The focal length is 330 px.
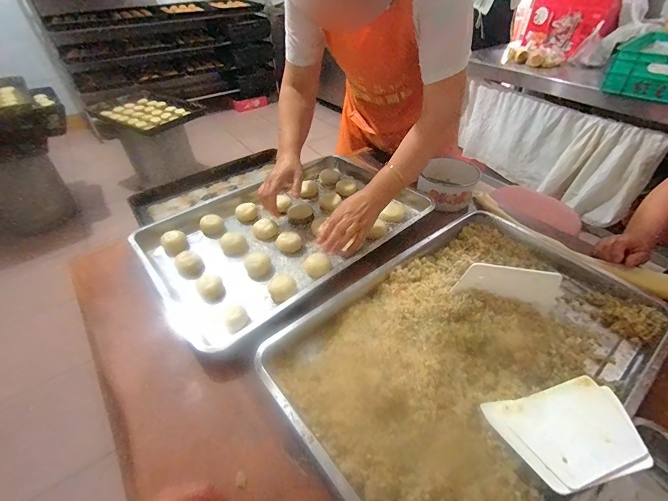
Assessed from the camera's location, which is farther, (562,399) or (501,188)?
(501,188)

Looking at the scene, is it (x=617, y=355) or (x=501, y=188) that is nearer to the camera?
(x=617, y=355)

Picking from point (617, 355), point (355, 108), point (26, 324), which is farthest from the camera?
point (26, 324)

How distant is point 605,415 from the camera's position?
40.9cm

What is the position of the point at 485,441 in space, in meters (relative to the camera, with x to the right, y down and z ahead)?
(0.180, 0.227, 0.392)

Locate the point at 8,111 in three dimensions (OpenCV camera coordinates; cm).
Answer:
(-161.3, -69.2, 163.8)

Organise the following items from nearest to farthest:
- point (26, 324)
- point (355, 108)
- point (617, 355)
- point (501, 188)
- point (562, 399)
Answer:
point (562, 399) < point (617, 355) < point (355, 108) < point (501, 188) < point (26, 324)

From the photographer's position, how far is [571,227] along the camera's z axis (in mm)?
1083

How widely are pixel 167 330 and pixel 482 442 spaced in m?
0.52

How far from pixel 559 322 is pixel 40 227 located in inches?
94.98

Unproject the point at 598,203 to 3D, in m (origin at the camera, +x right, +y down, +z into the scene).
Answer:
(1.387, -0.245, 1.732)

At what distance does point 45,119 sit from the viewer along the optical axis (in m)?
1.74

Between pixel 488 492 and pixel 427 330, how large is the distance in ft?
0.67

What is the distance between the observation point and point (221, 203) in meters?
0.84

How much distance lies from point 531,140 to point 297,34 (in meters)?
1.70

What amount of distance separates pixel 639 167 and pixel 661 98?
304 mm

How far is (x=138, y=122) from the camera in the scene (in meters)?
1.91

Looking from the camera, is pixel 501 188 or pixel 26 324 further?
pixel 26 324

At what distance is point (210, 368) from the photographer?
1.674ft

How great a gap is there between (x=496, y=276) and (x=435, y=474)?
0.27m

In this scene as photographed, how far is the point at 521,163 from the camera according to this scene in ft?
6.72

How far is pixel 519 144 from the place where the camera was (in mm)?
2010

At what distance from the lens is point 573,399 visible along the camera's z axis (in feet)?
1.38
